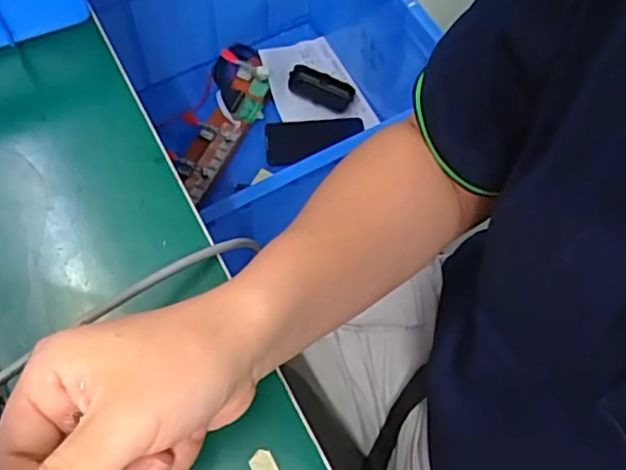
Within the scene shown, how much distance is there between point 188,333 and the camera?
0.830ft

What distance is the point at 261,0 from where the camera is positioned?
1045 mm

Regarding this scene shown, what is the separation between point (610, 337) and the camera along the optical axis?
0.267 meters

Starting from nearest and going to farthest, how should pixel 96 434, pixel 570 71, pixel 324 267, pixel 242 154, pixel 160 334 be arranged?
pixel 96 434, pixel 160 334, pixel 570 71, pixel 324 267, pixel 242 154

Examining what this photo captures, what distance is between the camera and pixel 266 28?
1092mm

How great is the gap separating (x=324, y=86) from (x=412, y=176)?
700 mm

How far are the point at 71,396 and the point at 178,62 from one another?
87.7 cm

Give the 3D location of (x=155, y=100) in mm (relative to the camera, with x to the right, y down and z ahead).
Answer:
(-272, -229, 1051)

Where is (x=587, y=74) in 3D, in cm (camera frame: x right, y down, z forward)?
(11.5, -6.7, 27.0)

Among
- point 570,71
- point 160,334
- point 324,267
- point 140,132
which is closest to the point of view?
point 160,334

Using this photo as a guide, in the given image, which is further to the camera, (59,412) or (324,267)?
(324,267)

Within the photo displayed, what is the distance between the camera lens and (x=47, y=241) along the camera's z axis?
0.358m

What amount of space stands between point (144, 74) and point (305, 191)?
431 mm

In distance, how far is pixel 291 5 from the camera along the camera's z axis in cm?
108.7

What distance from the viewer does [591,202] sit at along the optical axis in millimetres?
270

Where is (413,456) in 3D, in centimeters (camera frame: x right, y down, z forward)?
(8.6, 19.2, 52.9)

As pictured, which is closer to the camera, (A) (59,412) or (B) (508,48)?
(A) (59,412)

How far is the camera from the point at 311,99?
1.033 m

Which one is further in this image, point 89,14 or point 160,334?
point 89,14

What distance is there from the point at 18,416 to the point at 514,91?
268mm

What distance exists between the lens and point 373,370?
52.5 centimetres

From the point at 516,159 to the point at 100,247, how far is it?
0.785 ft

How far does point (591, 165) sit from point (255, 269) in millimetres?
155
